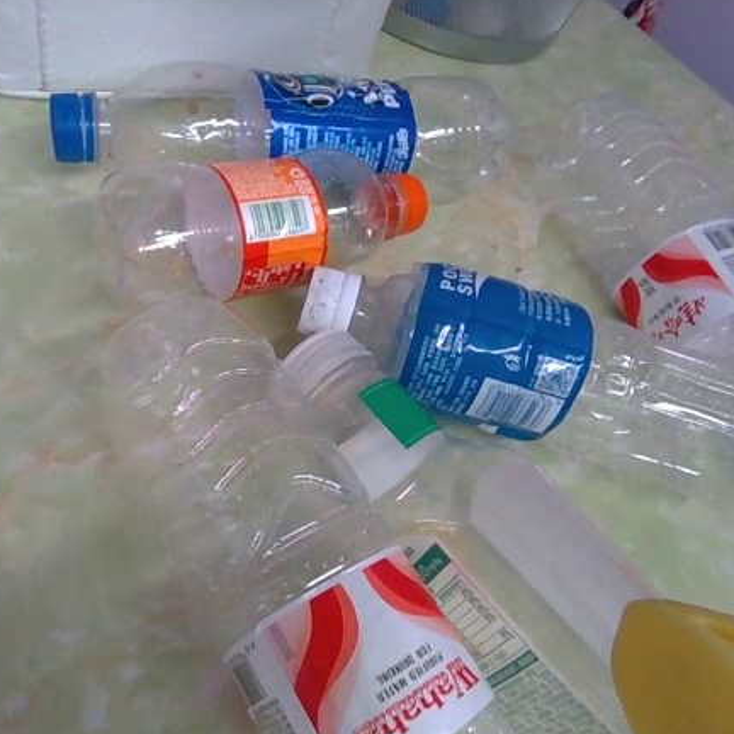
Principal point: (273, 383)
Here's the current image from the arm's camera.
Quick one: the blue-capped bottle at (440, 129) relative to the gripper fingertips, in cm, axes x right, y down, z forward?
[8.5, -16.0, 24.6]

